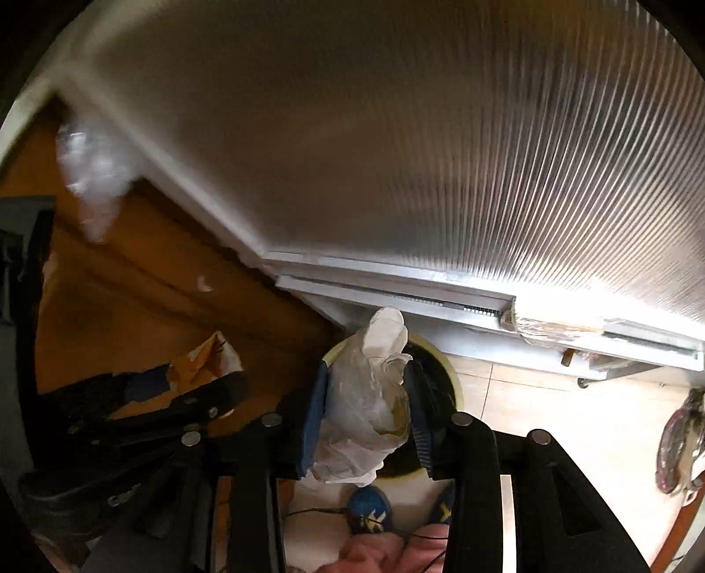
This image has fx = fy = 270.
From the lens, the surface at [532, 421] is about 51.4 centimeters away.
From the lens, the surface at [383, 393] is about 10.0 centimeters away.
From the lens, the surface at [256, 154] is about 14.5 centimeters away.
